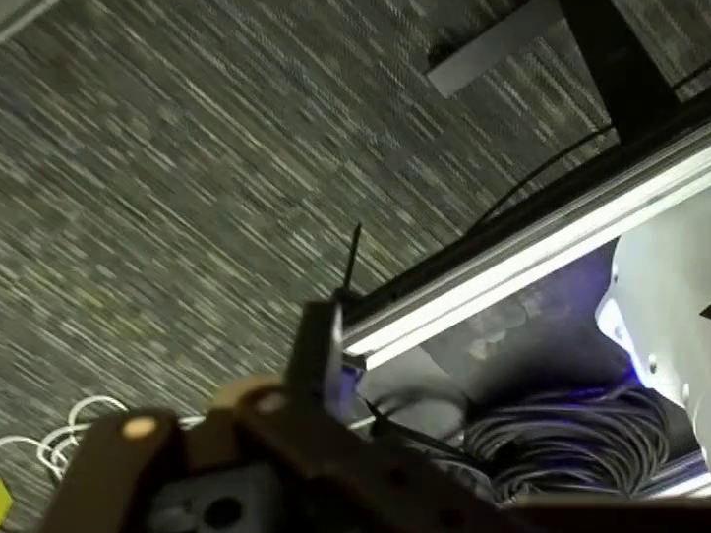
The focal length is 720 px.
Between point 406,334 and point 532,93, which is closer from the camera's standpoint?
point 406,334

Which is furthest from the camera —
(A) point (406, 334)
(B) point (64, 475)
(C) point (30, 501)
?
(C) point (30, 501)

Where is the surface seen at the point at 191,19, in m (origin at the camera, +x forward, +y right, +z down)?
(1.376, -0.308, -0.468)

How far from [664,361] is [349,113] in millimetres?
1091

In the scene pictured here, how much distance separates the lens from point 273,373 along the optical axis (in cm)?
185.3

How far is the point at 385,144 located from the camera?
146.5 centimetres

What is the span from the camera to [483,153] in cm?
144.6

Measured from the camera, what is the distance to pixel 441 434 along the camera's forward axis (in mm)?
671

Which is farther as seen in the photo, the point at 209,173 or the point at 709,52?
the point at 209,173

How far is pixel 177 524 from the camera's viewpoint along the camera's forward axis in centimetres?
11.2

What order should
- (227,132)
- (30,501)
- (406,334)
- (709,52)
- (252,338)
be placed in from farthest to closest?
1. (30,501)
2. (252,338)
3. (227,132)
4. (709,52)
5. (406,334)

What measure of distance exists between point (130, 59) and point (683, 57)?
106.1cm

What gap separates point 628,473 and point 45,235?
4.888 ft

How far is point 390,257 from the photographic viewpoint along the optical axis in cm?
161.7

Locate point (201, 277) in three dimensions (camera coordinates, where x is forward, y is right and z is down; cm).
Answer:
(172.0, -35.9, 2.6)

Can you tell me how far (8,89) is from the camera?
4.997 ft

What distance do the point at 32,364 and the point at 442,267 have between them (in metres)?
1.667

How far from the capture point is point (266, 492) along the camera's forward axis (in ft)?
0.373

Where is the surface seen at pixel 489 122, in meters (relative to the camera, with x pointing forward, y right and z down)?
(1.406, 0.265, -0.286)

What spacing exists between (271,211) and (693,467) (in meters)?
1.151

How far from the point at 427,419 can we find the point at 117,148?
1.130m

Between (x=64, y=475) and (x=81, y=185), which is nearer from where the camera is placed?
(x=64, y=475)

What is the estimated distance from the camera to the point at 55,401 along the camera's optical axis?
200.1 cm
